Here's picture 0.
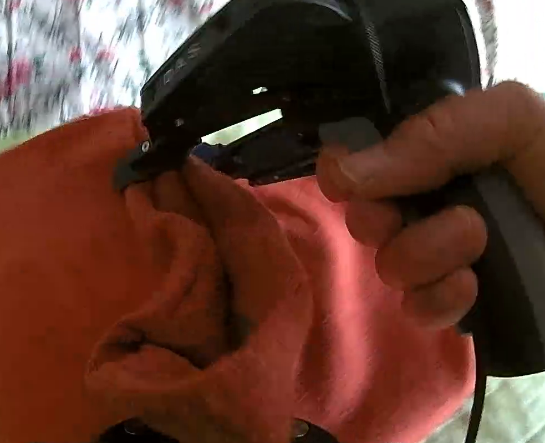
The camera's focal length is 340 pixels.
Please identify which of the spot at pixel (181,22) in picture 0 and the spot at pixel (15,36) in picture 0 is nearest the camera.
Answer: the spot at pixel (15,36) in picture 0
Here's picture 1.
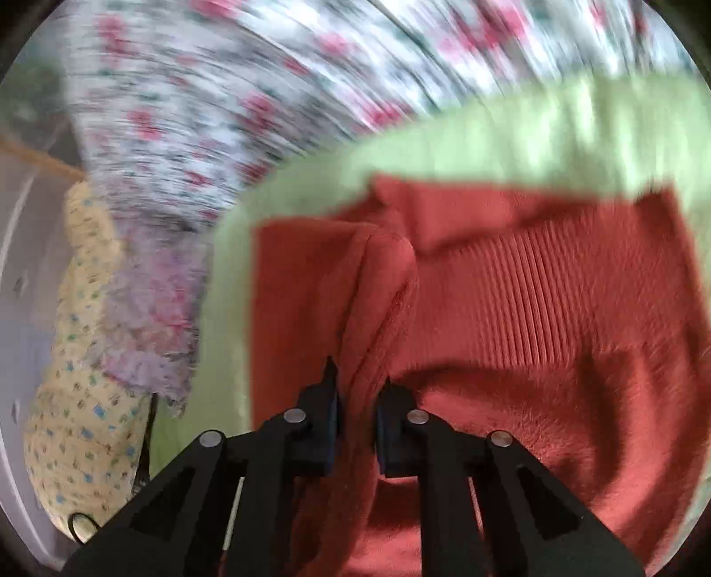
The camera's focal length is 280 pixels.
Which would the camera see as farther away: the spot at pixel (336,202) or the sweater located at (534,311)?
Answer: the spot at pixel (336,202)
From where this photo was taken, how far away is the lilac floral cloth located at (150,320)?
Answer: around 44.2 centimetres
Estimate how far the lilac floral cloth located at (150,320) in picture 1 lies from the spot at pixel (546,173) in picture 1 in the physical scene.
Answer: around 62.6 centimetres
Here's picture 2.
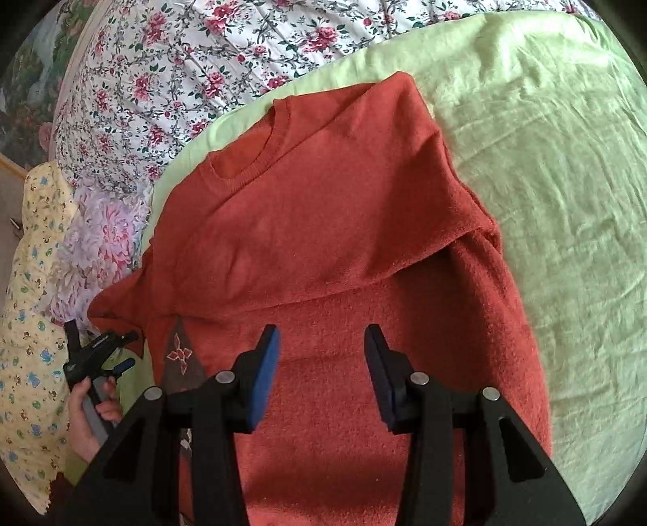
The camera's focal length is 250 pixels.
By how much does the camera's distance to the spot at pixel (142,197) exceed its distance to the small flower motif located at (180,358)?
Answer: around 19.9 centimetres
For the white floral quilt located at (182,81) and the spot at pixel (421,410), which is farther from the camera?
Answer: the white floral quilt located at (182,81)
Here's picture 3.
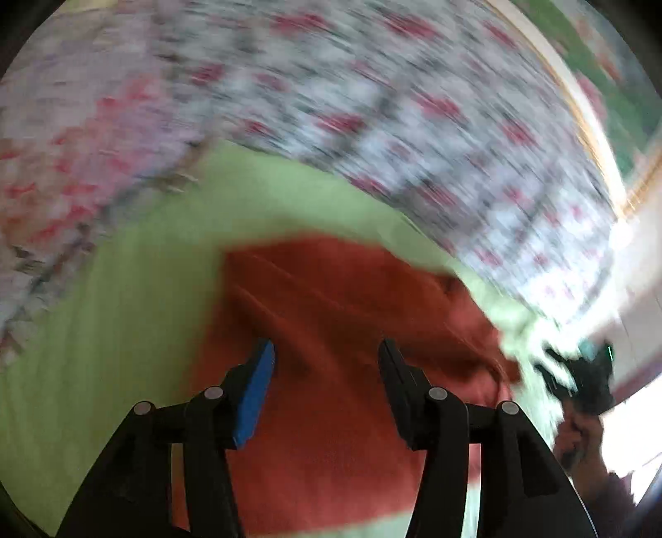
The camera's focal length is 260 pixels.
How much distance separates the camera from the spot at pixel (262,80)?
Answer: around 21.8 centimetres
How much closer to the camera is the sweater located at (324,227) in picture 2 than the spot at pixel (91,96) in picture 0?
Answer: 8.5 centimetres
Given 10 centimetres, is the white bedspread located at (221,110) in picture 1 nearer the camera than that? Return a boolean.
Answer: false
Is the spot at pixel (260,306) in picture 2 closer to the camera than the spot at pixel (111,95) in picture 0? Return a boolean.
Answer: true
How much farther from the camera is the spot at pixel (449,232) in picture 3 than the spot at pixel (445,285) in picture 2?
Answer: 21.0 centimetres
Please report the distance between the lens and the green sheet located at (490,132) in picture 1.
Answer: around 12.6 centimetres
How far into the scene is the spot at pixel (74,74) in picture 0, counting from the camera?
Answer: around 27.6 centimetres
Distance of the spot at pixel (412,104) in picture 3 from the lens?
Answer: around 22.7 centimetres
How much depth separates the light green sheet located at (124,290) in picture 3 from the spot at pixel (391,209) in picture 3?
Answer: around 17.8 centimetres
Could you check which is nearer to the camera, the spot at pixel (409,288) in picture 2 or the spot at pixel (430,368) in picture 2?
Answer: the spot at pixel (430,368) in picture 2
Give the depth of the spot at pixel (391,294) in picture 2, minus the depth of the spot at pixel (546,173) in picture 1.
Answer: 7.3 centimetres
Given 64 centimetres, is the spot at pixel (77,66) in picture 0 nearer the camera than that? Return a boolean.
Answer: true
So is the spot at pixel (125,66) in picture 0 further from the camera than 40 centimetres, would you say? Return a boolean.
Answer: false
